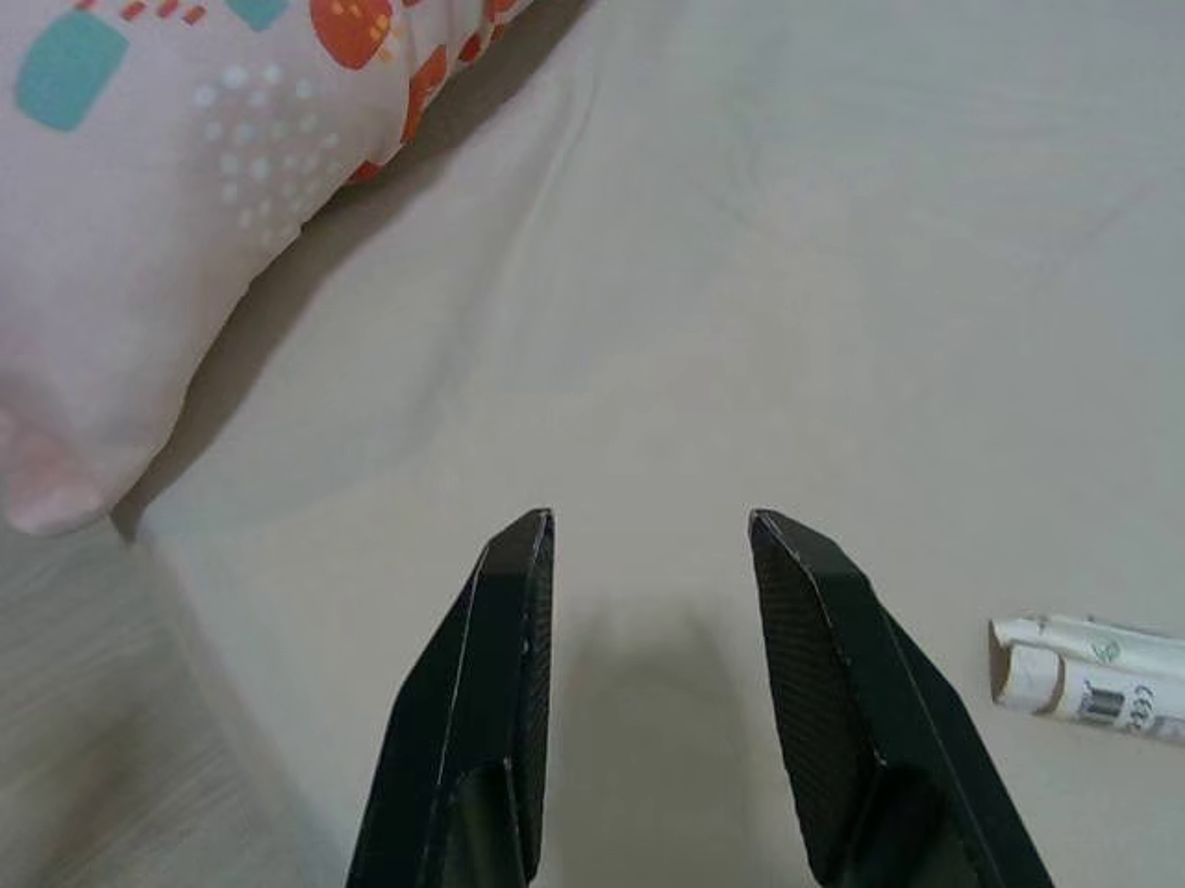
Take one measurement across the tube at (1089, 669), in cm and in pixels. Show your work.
Physical size ≈ 3.1 cm
Edge pixels: (1078, 724), (1099, 622)
Apparent size = √((1099 − 1078)² + (724 − 622)²) = 104 px
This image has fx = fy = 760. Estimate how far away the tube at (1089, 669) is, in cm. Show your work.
Depth = focal length × physical size ÷ apparent size = 760 × 3.1 ÷ 104 = 22.7 cm
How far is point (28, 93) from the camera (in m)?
0.244
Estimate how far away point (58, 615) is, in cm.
83.8
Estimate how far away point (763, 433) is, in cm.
28.9
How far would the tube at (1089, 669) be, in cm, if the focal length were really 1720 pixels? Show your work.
Depth = focal length × physical size ÷ apparent size = 1720 × 3.1 ÷ 104 = 51.3 cm
